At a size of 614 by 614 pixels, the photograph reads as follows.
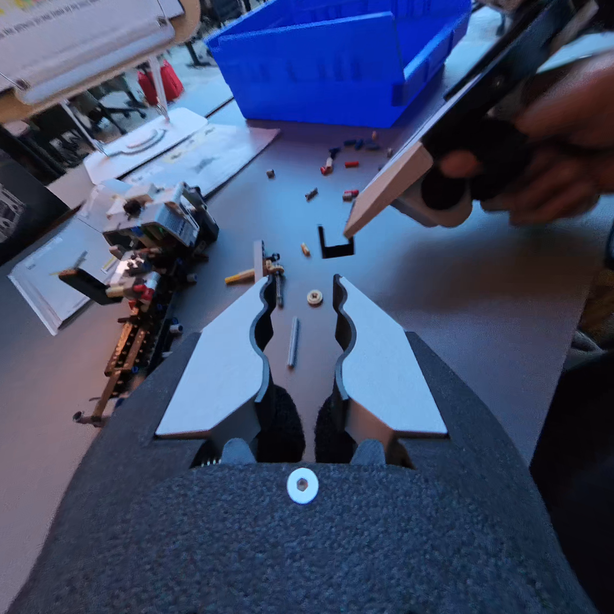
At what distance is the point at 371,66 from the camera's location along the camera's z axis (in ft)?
0.90

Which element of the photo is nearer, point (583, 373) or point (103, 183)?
point (583, 373)

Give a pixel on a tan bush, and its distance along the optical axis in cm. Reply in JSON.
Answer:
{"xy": [314, 296], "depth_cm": 21.0}

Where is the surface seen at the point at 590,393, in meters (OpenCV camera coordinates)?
(0.147, 0.045, 0.134)

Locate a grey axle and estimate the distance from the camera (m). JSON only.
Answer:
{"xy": [293, 342], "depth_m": 0.189}

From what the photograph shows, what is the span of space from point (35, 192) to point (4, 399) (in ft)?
1.01

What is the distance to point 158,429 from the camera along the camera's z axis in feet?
0.21

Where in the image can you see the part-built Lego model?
[156, 232]

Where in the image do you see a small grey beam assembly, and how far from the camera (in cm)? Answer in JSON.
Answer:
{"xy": [267, 262], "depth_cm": 22.9}

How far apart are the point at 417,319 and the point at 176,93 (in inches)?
166.05

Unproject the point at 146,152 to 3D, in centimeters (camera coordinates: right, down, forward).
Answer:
(-27.9, -26.9, 45.0)

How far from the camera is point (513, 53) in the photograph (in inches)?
4.45

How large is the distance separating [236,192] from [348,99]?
0.589ft

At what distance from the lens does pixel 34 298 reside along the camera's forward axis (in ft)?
0.97

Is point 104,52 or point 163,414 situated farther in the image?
point 104,52

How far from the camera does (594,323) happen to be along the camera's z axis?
0.72 meters

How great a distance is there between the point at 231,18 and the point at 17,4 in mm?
4918

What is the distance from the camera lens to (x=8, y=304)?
303mm

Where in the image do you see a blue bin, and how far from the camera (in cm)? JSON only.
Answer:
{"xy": [332, 66], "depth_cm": 29.5}

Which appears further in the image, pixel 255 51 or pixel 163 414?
pixel 255 51

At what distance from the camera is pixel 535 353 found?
153 mm

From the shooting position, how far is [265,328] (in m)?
0.11
